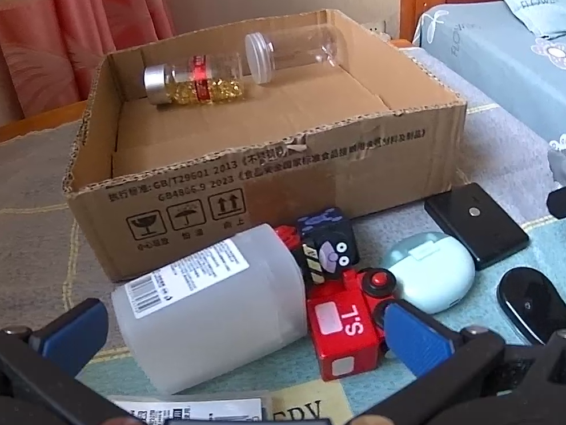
What's the 3D distance the white plastic bottle near 224,306 to the black oval fob near 529,298? Use inches. Roughly is fine. Answer in JSON.
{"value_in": 7}
If I'm looking through this camera, how far away is the white plastic bottle near 224,306? Use inches. Roughly is fine. Answer in JSON.
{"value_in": 7}
Please work out how wide the white plastic bottle near 224,306 is. Use inches. Roughly is fine. Answer in JSON.
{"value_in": 3}
